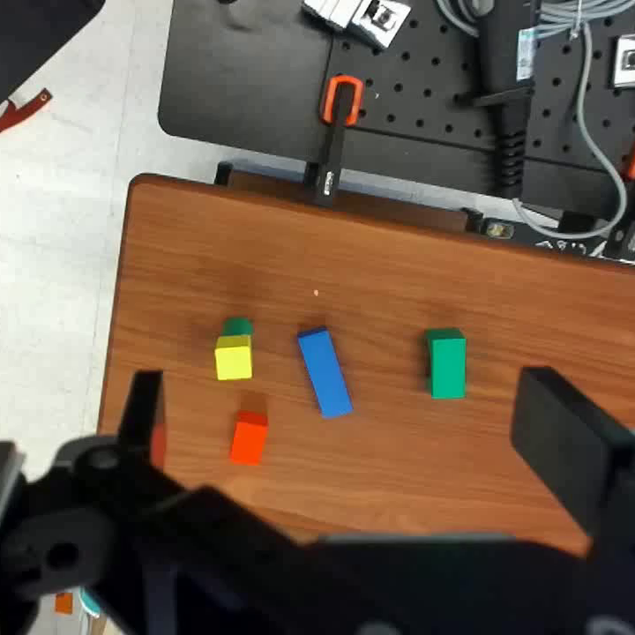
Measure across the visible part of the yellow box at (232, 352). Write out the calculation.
True size ≈ 3.8 cm
Endpoints: (232, 335), (234, 379)
Size in pixels = √((234 - 232)² + (379 - 335)²) = 44 px
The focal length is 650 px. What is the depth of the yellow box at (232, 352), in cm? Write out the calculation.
Distance = focal length · true size / size in pixels = 650 · 3.8 / 44 = 56.1 cm
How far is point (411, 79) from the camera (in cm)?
54.3
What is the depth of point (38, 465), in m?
1.608
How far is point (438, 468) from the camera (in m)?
0.672
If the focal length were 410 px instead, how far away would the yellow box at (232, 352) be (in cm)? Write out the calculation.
Distance = focal length · true size / size in pixels = 410 · 3.8 / 44 = 35.4 cm
